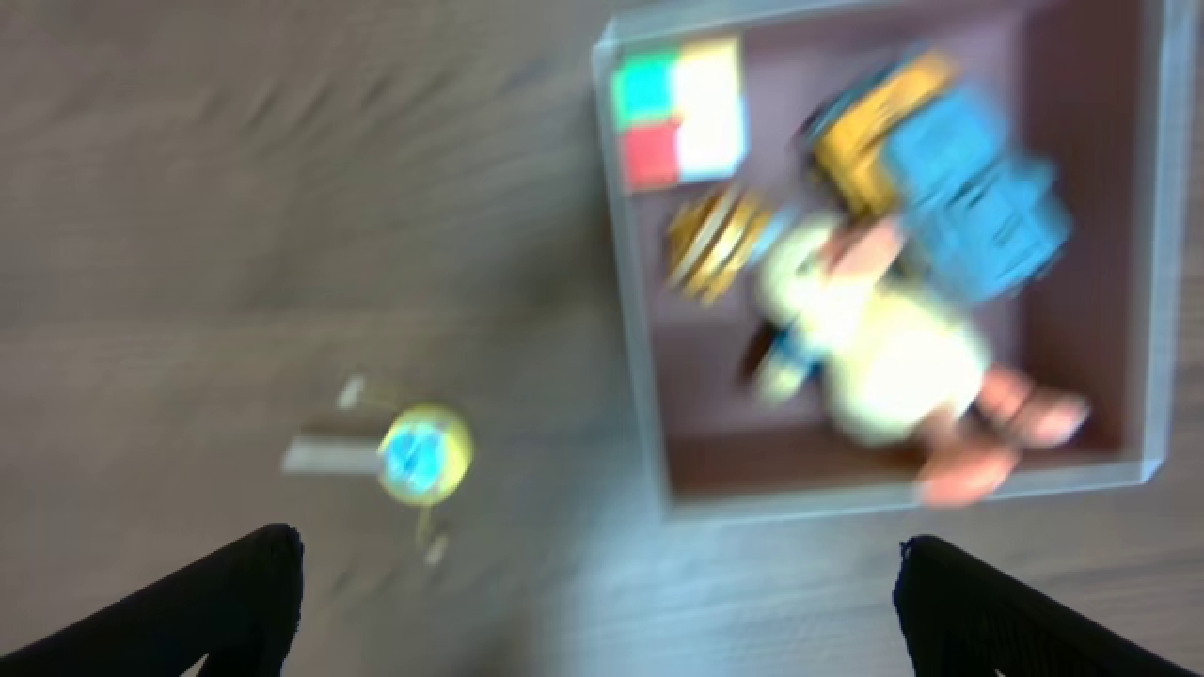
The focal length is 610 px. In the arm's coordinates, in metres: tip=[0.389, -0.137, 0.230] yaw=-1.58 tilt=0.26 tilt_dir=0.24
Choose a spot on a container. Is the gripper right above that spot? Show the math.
Container: pixel (1080, 62)
Spot straight below the gripper: (630, 315)
Error right in the picture ≈ 0.176 m
Error up in the picture ≈ 0.112 m
Picture right, in the arm's axes = (cos(yaw), sin(yaw)) = (cos(-1.58), sin(-1.58)) = (-0.009, -1.000)
Picture up, in the arm's axes = (-sin(yaw), cos(yaw)) = (1.000, -0.009)
Move = error right * picture right + error up * picture up = 0.176 * (-0.009, -1.000) + 0.112 * (1.000, -0.009) = (0.110, -0.177) m
Goal = tip + move = (0.389, -0.137) + (0.110, -0.177) = (0.499, -0.314) m
Length of the move = sqrt(0.110^2 + (-0.177)^2) = 0.208 m
Lined up (within 0.02 m)? 0.208 >= 0.02, so no
